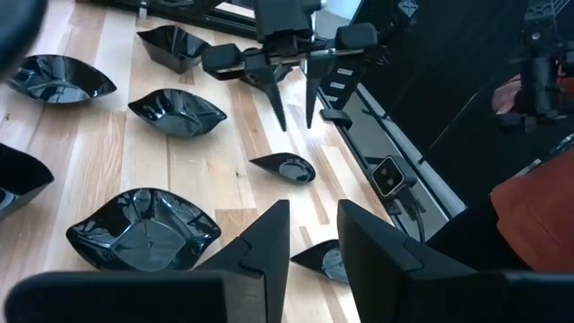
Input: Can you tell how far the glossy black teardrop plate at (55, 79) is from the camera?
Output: Around 32.6 cm
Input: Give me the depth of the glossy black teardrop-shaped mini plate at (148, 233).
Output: Around 24.1 cm
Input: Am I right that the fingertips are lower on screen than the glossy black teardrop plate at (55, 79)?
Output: Yes
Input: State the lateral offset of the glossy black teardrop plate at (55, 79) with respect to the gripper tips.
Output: Left by 27.6 cm
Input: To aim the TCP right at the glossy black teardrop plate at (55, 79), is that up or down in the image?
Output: Up
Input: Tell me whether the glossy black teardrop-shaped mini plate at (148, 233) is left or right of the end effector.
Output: Left
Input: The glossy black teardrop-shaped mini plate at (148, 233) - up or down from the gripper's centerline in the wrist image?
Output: Down
